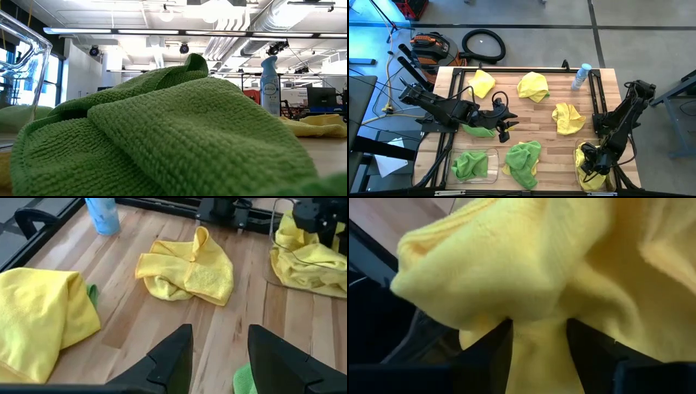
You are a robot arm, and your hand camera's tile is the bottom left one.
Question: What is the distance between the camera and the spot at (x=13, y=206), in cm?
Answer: 220.4 centimetres

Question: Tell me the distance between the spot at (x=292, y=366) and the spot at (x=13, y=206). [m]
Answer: 2.652 metres

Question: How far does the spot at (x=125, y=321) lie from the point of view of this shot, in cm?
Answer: 45.7 centimetres

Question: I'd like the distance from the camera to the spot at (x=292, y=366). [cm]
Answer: 6.6 centimetres

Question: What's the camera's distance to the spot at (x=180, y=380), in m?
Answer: 0.072 metres

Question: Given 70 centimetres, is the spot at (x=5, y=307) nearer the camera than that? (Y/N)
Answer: Y

